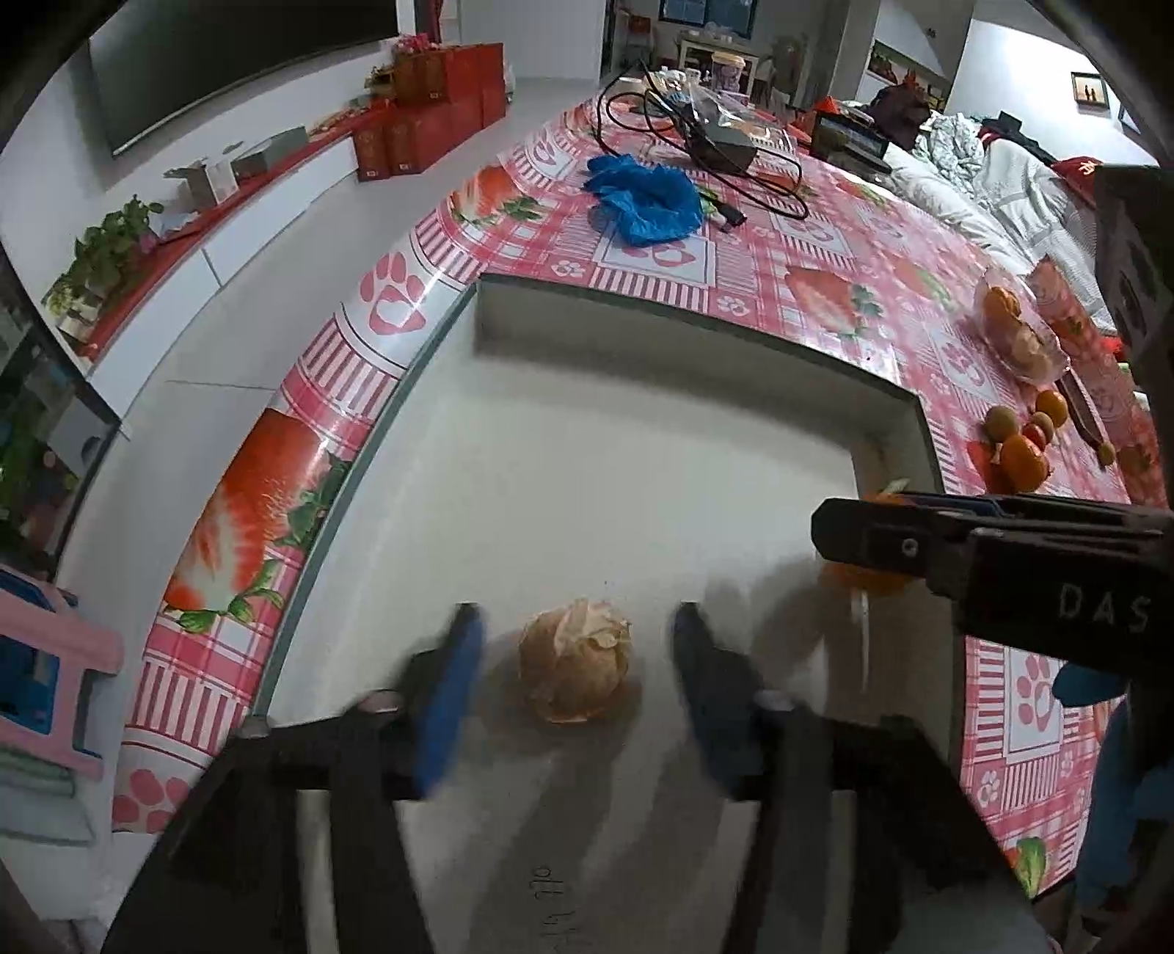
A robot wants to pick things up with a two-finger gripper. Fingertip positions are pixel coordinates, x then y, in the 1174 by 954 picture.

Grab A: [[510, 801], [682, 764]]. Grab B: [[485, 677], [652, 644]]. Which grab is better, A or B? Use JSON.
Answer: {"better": "B", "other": "misses"}

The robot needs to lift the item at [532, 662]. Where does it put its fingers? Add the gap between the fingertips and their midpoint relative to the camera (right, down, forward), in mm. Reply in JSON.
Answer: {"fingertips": [[486, 639], [649, 694]], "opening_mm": 51, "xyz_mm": [-2, 49, 126]}

